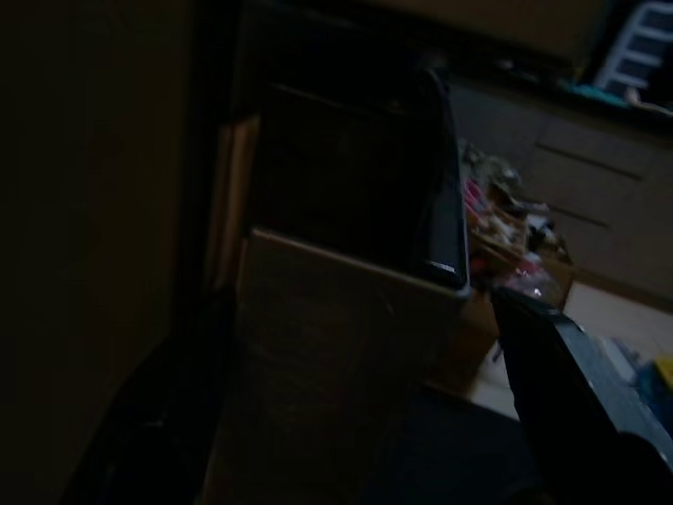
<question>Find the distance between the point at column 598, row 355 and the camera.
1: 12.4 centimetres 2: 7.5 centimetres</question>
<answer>2: 7.5 centimetres</answer>
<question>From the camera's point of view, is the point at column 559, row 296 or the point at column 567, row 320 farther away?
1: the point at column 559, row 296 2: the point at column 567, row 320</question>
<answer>1: the point at column 559, row 296</answer>
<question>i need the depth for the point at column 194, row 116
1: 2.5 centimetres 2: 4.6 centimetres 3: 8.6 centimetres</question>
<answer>3: 8.6 centimetres</answer>
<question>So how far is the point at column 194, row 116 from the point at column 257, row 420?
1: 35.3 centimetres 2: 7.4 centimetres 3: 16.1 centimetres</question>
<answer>2: 7.4 centimetres</answer>
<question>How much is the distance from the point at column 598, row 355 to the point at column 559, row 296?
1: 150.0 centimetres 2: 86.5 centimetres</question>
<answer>2: 86.5 centimetres</answer>
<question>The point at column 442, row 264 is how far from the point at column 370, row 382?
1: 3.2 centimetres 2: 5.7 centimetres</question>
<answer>1: 3.2 centimetres</answer>
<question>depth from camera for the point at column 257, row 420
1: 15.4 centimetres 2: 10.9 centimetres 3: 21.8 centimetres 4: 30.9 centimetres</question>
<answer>2: 10.9 centimetres</answer>
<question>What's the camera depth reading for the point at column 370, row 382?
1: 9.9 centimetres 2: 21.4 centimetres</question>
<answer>1: 9.9 centimetres</answer>
